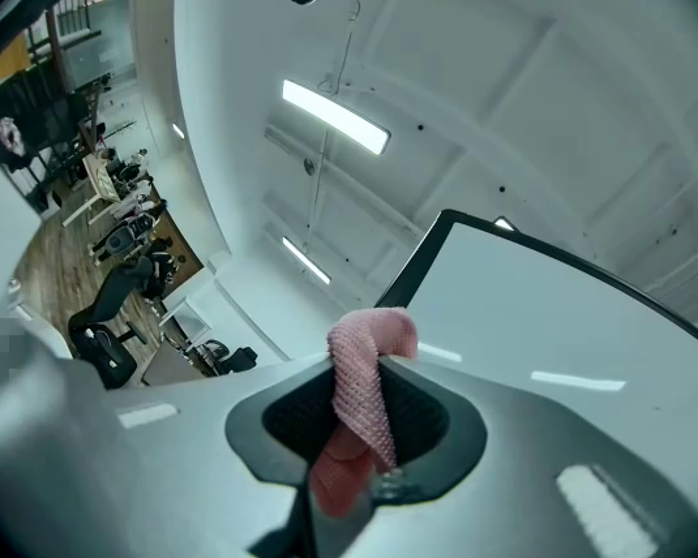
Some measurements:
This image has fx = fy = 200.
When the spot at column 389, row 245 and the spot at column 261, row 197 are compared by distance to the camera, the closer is the spot at column 389, row 245.
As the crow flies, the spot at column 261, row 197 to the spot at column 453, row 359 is 4.5 metres.
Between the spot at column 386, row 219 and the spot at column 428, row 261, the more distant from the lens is the spot at column 386, row 219.
